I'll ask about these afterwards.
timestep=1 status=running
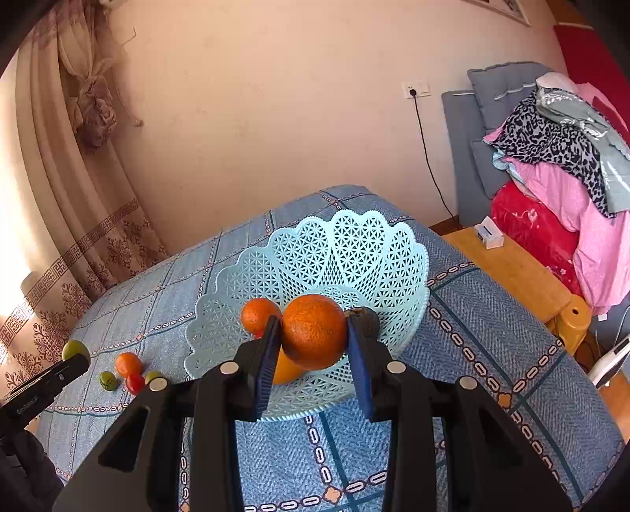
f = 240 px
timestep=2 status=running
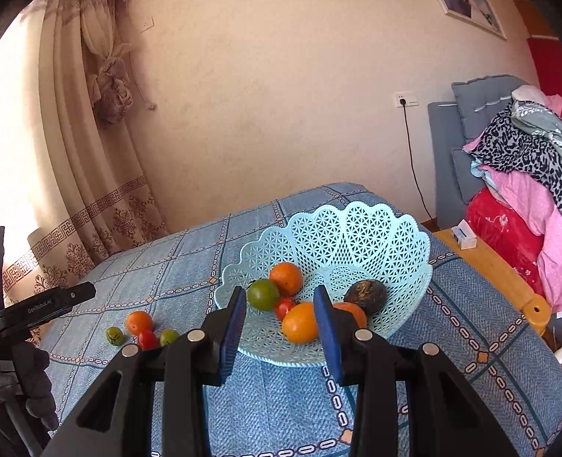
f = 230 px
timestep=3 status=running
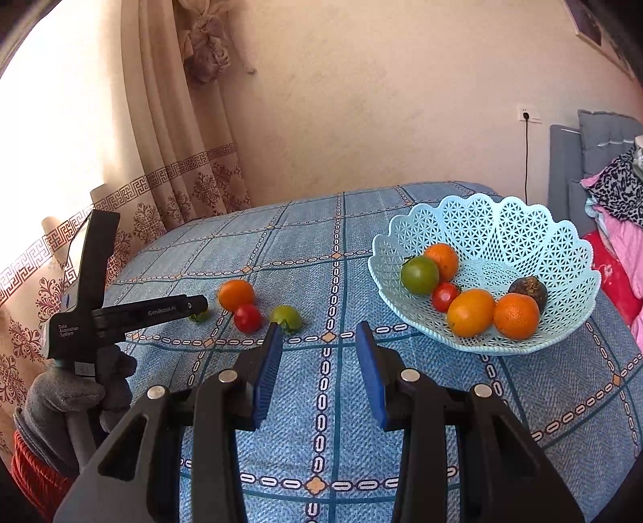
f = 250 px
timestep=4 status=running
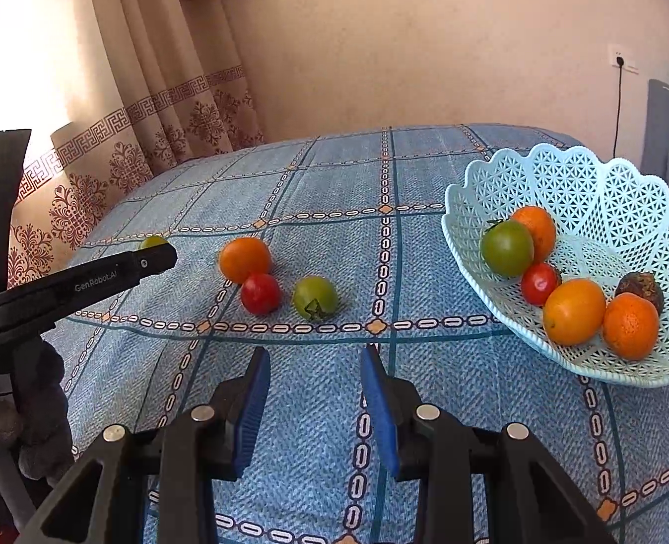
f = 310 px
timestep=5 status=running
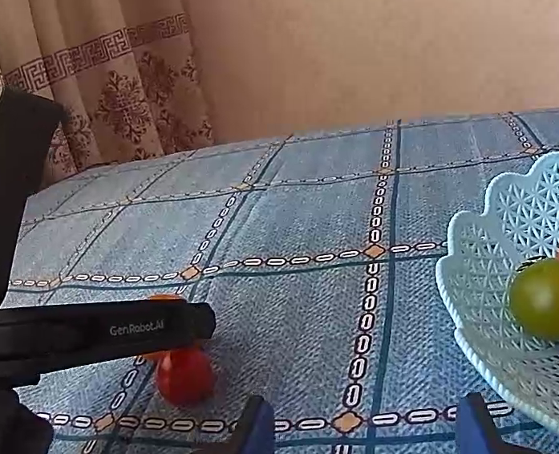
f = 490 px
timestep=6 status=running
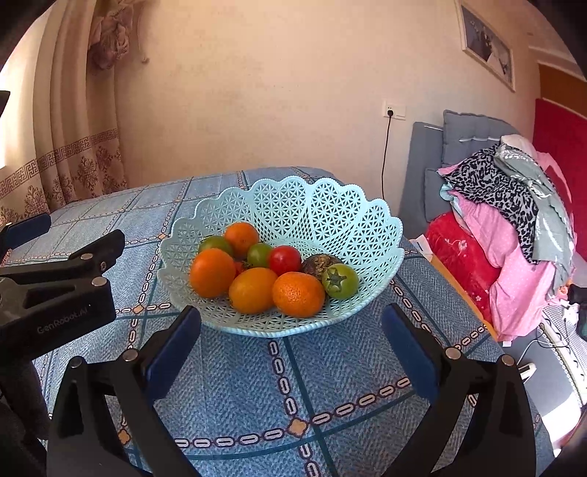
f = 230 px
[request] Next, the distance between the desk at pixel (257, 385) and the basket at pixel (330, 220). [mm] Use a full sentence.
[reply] The basket at pixel (330, 220) lies at a distance from the desk at pixel (257, 385) of about 197 mm.
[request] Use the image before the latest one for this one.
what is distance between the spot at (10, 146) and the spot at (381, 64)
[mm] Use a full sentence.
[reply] Between the spot at (10, 146) and the spot at (381, 64), the distance is 1077 mm.
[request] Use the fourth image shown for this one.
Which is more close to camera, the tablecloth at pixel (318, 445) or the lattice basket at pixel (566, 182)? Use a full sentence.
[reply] In the comparison between the tablecloth at pixel (318, 445) and the lattice basket at pixel (566, 182), the closer to the camera is the tablecloth.
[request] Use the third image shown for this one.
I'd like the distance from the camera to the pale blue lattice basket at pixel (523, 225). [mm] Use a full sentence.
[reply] The distance between the lens and the pale blue lattice basket at pixel (523, 225) is 209 mm.
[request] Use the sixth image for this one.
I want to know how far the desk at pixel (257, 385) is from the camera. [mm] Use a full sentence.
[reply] The distance from the camera to the desk at pixel (257, 385) is 134 mm.
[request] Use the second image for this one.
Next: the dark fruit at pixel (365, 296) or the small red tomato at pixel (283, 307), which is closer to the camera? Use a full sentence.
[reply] Looking at the dark fruit at pixel (365, 296) and the small red tomato at pixel (283, 307), what sits nearer the lens is the dark fruit.
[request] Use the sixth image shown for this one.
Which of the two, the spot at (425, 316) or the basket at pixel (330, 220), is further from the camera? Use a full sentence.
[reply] Measured from the camera, the farther of the spot at (425, 316) and the basket at pixel (330, 220) is the basket at pixel (330, 220).
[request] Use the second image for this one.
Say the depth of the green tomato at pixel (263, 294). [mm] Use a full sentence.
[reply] The image puts the green tomato at pixel (263, 294) at a depth of 230 mm.
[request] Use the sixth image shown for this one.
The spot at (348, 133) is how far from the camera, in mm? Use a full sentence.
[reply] The spot at (348, 133) has a depth from the camera of 1153 mm.
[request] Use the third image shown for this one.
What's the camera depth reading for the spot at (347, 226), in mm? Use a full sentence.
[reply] From where the picture was taken, the spot at (347, 226) is about 390 mm away.
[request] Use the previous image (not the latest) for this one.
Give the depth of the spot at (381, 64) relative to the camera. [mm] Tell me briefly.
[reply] The spot at (381, 64) is at a depth of 1119 mm.
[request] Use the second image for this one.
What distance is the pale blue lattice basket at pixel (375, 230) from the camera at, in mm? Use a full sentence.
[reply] The camera is separated from the pale blue lattice basket at pixel (375, 230) by 262 mm.
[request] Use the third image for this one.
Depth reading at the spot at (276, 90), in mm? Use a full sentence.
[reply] The spot at (276, 90) lies at roughly 936 mm from the camera.
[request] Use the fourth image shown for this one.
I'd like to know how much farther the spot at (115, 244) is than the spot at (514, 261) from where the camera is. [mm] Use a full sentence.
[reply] Subtracting the depth of the spot at (514, 261) from that of the spot at (115, 244) gives 182 mm.
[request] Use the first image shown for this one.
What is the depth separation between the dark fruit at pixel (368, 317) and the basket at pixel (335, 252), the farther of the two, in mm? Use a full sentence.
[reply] The distance from the camera to the basket at pixel (335, 252) exceeds that to the dark fruit at pixel (368, 317) by 91 mm.
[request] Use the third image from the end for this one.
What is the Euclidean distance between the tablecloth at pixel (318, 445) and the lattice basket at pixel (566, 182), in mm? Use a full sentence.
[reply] In the real scene, the tablecloth at pixel (318, 445) and the lattice basket at pixel (566, 182) are separated by 280 mm, point to point.
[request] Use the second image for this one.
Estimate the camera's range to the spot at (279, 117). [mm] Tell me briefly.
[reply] The scene depth at the spot at (279, 117) is 1076 mm.
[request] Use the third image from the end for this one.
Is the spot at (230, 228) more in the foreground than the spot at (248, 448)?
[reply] No
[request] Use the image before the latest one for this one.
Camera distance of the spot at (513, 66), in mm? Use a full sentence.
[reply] The distance from the camera to the spot at (513, 66) is 1024 mm.
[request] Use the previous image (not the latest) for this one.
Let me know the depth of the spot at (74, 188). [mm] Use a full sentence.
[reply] The spot at (74, 188) lies at roughly 611 mm from the camera.
